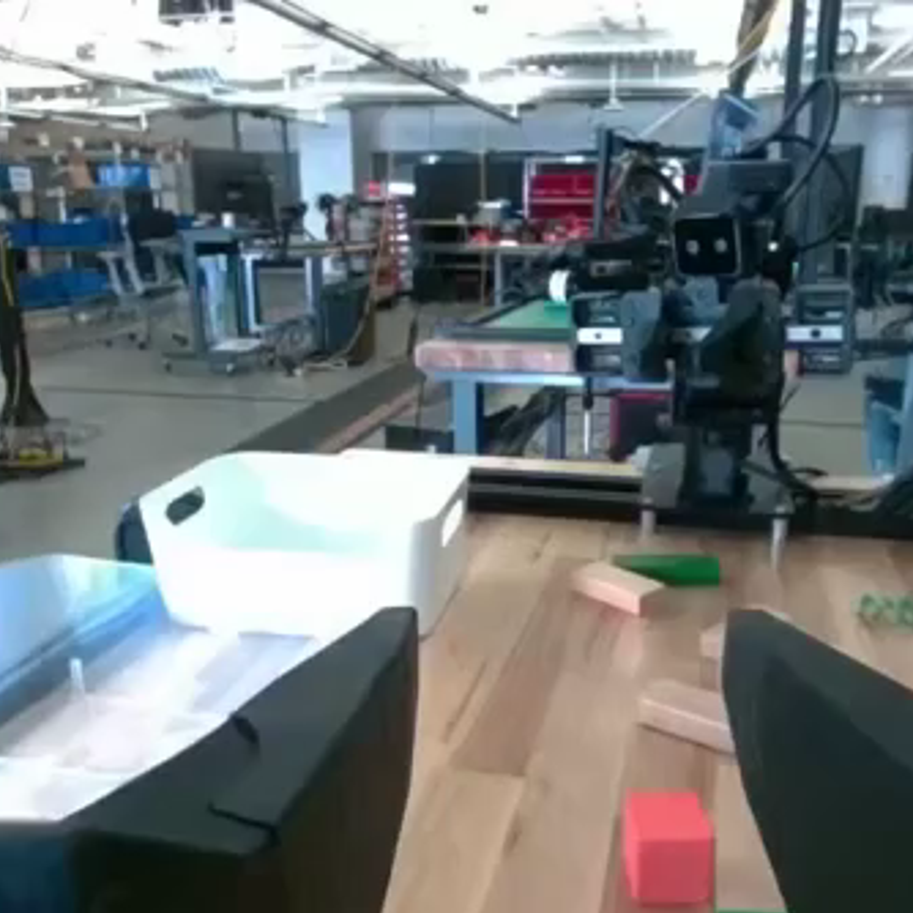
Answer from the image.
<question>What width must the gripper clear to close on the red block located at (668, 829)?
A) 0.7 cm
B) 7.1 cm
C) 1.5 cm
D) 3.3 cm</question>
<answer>D</answer>
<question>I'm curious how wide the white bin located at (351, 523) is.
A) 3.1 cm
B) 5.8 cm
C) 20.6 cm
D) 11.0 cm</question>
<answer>C</answer>
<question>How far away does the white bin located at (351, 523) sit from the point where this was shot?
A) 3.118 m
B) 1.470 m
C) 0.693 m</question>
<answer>C</answer>
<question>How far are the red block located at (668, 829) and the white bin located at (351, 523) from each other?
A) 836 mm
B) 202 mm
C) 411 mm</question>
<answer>C</answer>
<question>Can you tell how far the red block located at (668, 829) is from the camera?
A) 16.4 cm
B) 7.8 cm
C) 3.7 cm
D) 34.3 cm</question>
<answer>D</answer>
